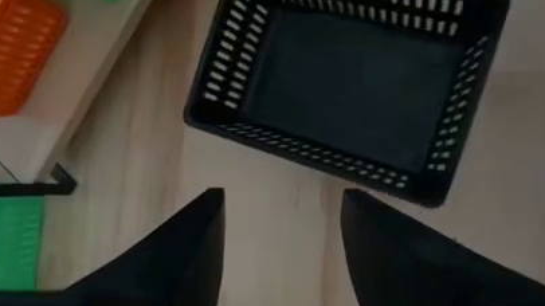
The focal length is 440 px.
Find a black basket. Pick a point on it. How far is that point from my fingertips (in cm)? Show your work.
Where the fingertips would meet: pixel (291, 213), depth ≈ 11.0 cm
Black basket: pixel (348, 57), depth ≈ 29.0 cm
Forward = object depth - fingertip depth = 29.0 - 11.0 = 18.0 cm
Right of the fingertips ≈ 5.5 cm
Down from the fingertips ≈ -7.3 cm
Distance = sqrt(forward^2 + right^2 + down^2) = sqrt(18.0^2 + 5.5^2 + (-7.3)^2) = 20.2 cm
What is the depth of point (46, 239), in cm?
36.5
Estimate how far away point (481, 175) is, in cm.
25.5
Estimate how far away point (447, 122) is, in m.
0.25
